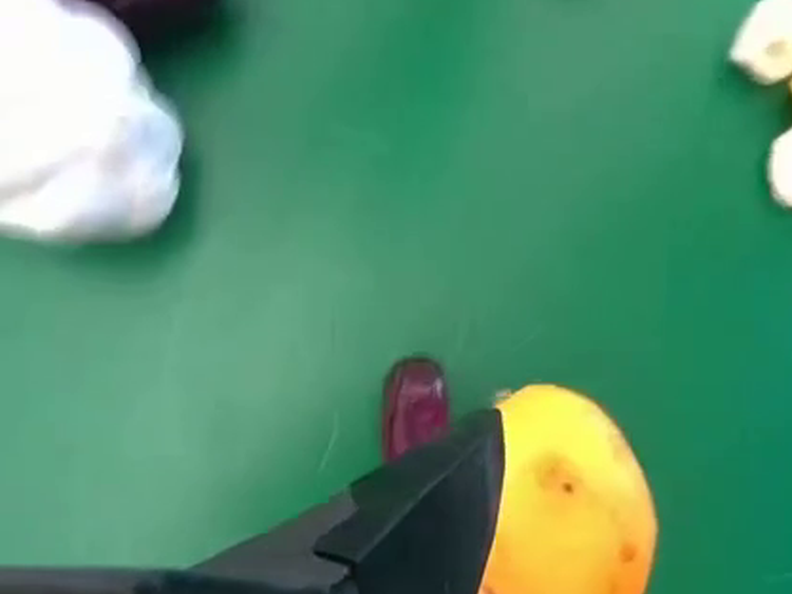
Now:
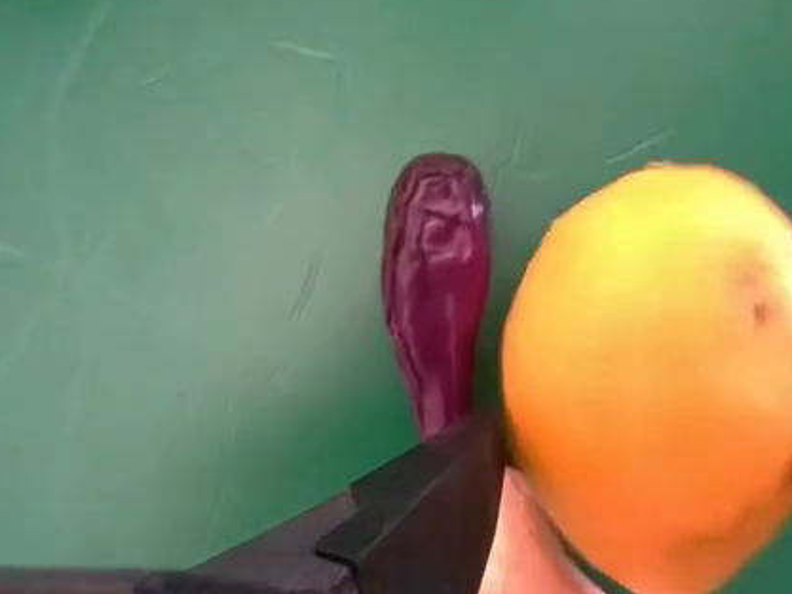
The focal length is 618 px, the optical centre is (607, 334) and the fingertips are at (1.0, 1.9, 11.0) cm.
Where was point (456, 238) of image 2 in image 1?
[427, 409]
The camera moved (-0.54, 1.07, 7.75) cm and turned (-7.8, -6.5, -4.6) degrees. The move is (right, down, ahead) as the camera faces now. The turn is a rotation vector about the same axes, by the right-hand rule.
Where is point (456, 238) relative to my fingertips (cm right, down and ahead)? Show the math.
Same point in image 1: (427, 409)
Lens distortion: small
Without the rotation = (427, 409) rotated by (7.8, 6.5, 4.6) degrees = (500, 312)
Disparity in y = 312 - 238 = 74 px
Pixels from centre = 312 - 334 = -22 px
Depth = (focal length × move down - pixels from centre × move ahead) / disparity = (618 × 1.07 - (-22) × 7.75) / 74 = (661.26 - (-170.5)) / 74 = 831.76 / 74 = 11.2 cm
Right of the camera = (x - centre x) × depth / focal length = (456 - 607) × 11.2 / 618 = -2.7 cm
Down from the camera = (y - centre y) × depth / focal length = (238 - 334) × 11.2 / 618 = -1.7 cm
Offset = (right, down, depth) - fingertips = (-2.7, -1.7, 11.2) - (1.0, 1.9, 11.0) = (-3.7, -3.6, 0.2) cm
Between the fingers? no
